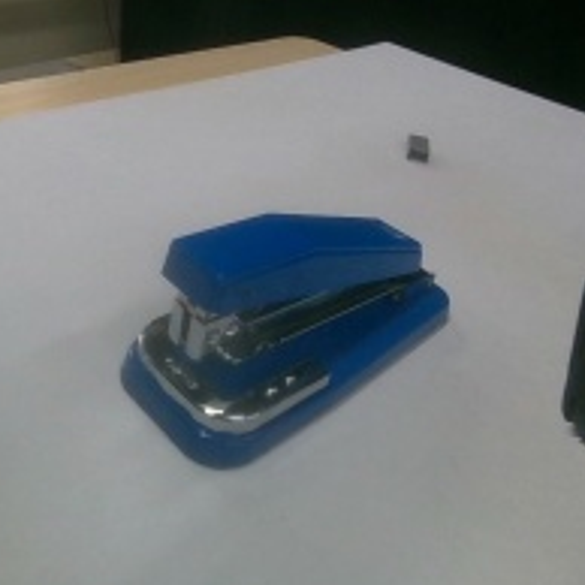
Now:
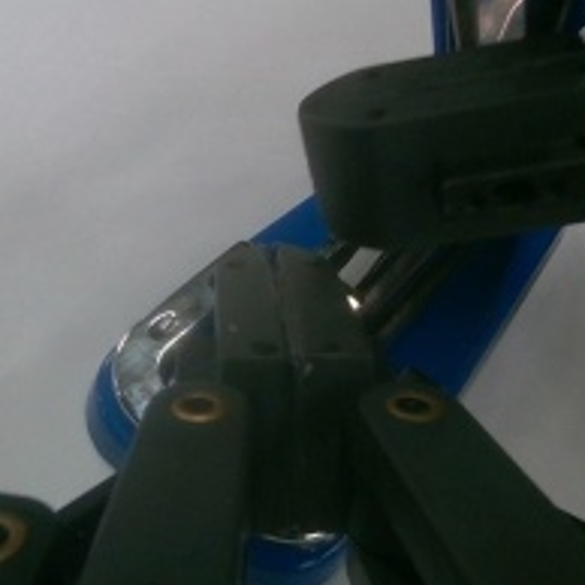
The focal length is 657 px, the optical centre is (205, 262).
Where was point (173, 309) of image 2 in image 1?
[176, 311]
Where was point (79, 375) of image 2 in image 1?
[119, 355]
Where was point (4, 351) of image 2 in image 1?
[78, 338]
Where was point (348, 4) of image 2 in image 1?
[329, 186]
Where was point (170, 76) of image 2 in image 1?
[201, 215]
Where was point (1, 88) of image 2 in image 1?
[95, 212]
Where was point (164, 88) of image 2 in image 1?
[196, 221]
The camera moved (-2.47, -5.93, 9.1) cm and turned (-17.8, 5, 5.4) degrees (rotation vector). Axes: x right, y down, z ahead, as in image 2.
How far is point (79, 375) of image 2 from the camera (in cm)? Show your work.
Match in image 1: (119, 355)
Lens distortion: small
Without the rotation = (119, 355) rotated by (17.8, -5, -5.4) degrees = (59, 160)
Parallax in y = 160 - 375 = -215 px
Pixels from centre = 160 - 262 = -102 px
Depth = (focal length * move down - pixels from centre * move ahead) / parallax = (657 * (-5.93) - (-102) * 9.1) / (-215) = (-3896.01 - (-928.2)) / (-215) = -2967.81 / (-215) = 13.8 cm
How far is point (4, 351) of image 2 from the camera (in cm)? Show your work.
Match in image 1: (78, 338)
Lens distortion: small
Without the rotation = (78, 338) rotated by (17.8, -5, -5.4) degrees = (14, 146)
Parallax in y = 146 - 351 = -205 px
Pixels from centre = 146 - 262 = -116 px
Depth = (focal length * move down - pixels from centre * move ahead) / parallax = (657 * (-5.93) - (-116) * 9.1) / (-205) = (-3896.01 - (-1055.6)) / (-205) = -2840.41 / (-205) = 13.9 cm
